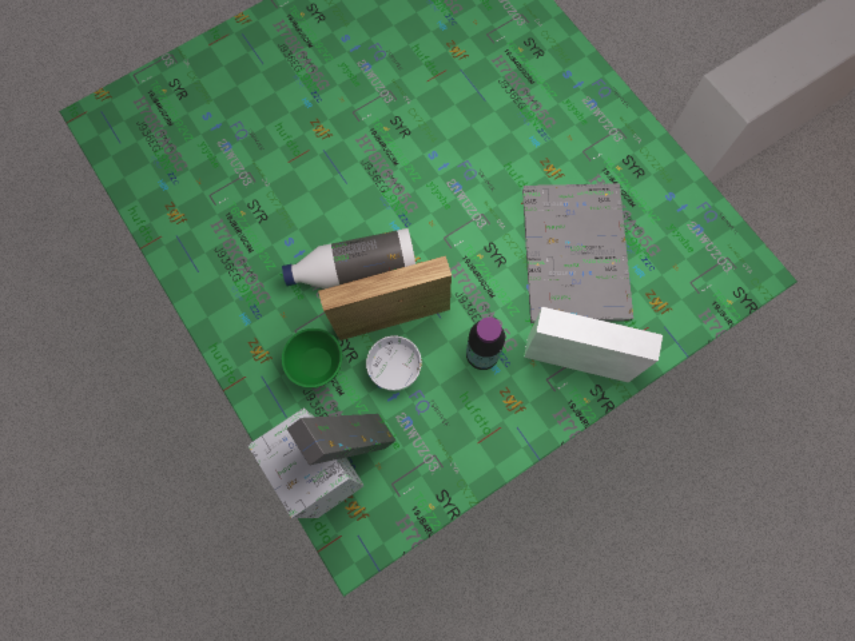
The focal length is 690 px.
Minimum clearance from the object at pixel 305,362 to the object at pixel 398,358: 33 mm
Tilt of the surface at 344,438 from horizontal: 74°
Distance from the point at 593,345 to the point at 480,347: 139 mm
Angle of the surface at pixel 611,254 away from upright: 90°
